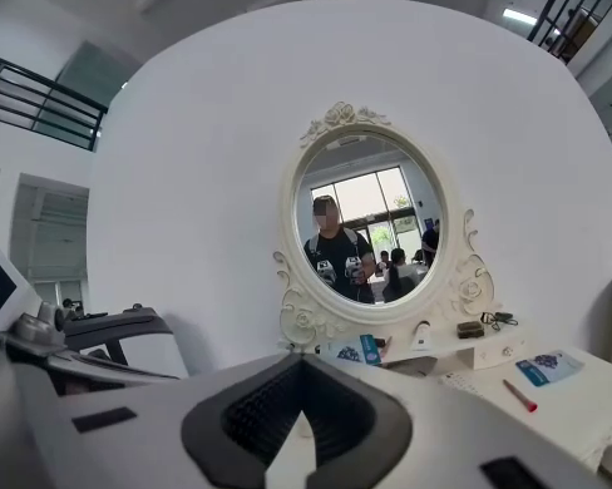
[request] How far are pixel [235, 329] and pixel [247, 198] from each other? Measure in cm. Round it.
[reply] 47 cm
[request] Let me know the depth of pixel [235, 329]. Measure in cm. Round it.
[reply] 61 cm
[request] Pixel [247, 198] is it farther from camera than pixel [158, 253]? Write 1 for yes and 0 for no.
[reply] 0
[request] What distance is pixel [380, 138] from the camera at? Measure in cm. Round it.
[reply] 57 cm
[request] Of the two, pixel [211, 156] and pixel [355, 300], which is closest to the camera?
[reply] pixel [355, 300]
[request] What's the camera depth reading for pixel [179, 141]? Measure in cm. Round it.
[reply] 78 cm
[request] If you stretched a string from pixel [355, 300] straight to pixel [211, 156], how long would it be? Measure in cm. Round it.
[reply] 77 cm
